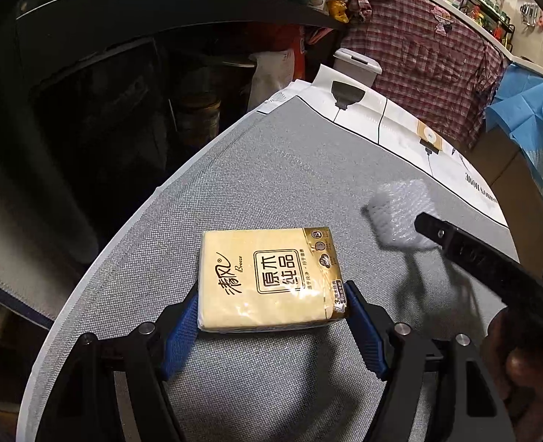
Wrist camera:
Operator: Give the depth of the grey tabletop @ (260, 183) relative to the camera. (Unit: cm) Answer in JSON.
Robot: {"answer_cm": 17.3}
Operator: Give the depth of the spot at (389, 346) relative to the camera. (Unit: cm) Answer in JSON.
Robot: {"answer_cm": 6.5}
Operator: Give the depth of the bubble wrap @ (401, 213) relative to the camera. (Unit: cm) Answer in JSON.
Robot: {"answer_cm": 15.9}
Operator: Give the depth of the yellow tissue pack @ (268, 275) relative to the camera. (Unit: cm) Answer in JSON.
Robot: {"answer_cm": 10.5}
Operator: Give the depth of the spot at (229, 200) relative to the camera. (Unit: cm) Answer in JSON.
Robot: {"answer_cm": 15.6}
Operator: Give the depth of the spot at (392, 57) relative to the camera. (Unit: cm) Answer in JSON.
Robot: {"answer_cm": 72.0}
